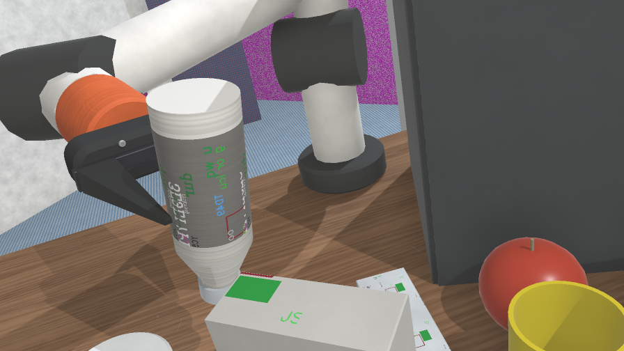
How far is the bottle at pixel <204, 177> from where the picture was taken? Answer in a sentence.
Along the camera's viewing axis, the bottle at pixel <204, 177> is 27.5 cm out.
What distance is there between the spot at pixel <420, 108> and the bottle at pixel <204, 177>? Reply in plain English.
Straight-line distance, the spot at pixel <420, 108> to the bottle at pixel <204, 177>: 18.7 cm.
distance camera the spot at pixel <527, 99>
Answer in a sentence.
The spot at pixel <527, 99> has a depth from the camera of 36.7 cm.
